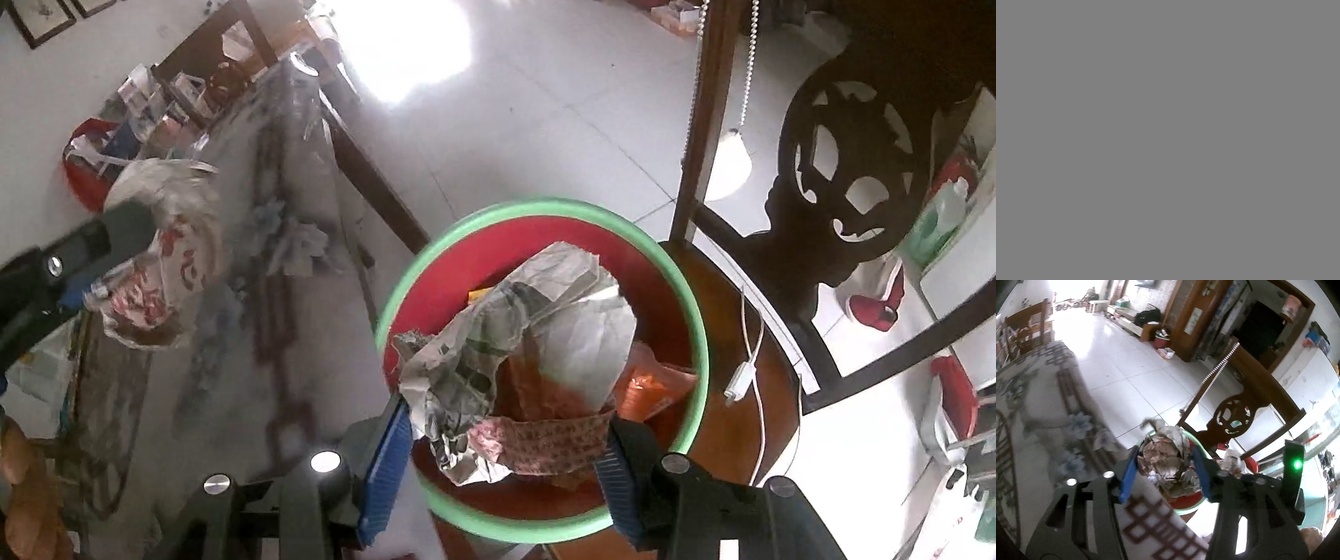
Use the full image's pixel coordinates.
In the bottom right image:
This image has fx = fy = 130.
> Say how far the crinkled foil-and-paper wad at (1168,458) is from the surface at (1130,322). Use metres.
Roughly 2.794 m.
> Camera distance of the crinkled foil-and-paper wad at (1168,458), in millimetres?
The camera is 108 mm from the crinkled foil-and-paper wad at (1168,458).
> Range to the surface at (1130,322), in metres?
Estimated at 2.078 m.
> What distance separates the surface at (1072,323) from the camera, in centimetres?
The depth is 204.7 cm.
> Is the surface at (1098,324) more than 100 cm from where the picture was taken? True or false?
true
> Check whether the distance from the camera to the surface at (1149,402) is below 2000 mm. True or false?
true
